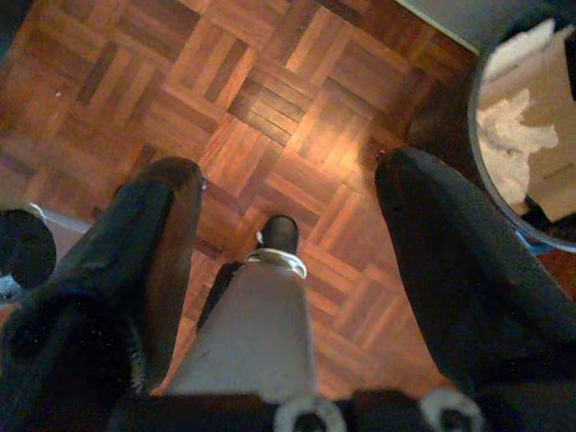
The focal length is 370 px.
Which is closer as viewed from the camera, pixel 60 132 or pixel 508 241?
pixel 508 241

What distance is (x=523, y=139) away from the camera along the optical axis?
497 millimetres

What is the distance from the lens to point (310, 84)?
0.647m

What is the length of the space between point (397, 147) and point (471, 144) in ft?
0.885

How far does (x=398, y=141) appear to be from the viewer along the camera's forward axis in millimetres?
654

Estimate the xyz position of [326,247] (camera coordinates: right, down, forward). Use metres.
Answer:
(0.080, 0.064, 0.671)

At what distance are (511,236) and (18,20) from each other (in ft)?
2.734

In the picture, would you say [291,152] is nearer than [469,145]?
No

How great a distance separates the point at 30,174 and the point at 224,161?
36.0 cm

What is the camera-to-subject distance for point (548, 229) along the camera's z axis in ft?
1.585

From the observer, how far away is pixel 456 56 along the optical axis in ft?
2.089

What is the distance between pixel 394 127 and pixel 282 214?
0.847ft

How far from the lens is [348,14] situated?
63.6cm

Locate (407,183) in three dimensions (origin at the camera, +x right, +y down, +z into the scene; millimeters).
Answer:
(28, -7, 81)

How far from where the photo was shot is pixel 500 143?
0.499m

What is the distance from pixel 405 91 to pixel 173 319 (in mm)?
665

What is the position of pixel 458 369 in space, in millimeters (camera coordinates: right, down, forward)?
(32, 29, 66)

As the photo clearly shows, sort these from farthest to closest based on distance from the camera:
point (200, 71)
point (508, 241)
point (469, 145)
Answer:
point (200, 71)
point (469, 145)
point (508, 241)

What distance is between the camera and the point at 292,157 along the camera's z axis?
25.89 inches

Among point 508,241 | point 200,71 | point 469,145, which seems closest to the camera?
point 508,241

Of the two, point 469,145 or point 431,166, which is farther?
point 469,145

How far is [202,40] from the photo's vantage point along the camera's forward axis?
2.106 ft

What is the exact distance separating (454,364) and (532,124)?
1.804ft
